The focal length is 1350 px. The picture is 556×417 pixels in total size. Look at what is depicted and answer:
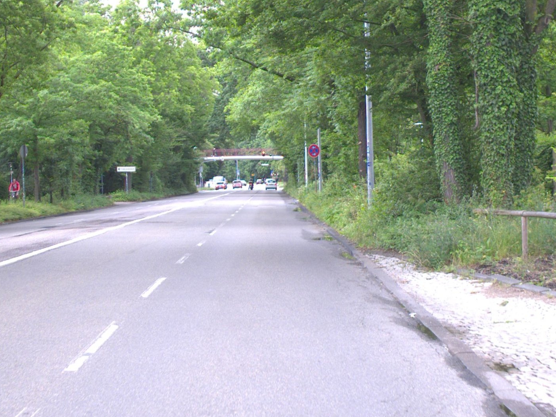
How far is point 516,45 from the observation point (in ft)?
71.2

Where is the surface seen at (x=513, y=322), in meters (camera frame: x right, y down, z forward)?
(2.25, 1.09, 12.95)

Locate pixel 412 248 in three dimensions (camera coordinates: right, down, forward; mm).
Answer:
(2206, 650, 22141)

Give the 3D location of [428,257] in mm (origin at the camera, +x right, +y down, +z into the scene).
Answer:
(2173, 700, 19568)

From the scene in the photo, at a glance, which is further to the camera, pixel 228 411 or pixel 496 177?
pixel 496 177

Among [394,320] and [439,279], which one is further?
[439,279]

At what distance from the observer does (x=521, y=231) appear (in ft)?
64.1

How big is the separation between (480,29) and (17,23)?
26.6 metres

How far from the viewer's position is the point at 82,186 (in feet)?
249

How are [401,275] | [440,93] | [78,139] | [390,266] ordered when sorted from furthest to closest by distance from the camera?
[78,139]
[440,93]
[390,266]
[401,275]

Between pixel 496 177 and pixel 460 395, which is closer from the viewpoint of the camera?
pixel 460 395

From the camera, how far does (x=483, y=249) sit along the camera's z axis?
62.7 feet

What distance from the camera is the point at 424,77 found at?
2292cm

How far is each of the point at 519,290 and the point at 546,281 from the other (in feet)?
1.73

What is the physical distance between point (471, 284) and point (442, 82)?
6637 millimetres

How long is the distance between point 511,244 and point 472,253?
613mm

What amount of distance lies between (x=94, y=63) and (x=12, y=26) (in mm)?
22760

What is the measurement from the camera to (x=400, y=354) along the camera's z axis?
11.1m

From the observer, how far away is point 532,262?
17257 mm

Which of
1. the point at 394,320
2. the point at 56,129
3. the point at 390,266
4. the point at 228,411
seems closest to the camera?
the point at 228,411

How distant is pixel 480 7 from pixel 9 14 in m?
25.4

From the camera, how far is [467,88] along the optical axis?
24.7 meters

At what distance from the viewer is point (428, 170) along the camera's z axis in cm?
2865
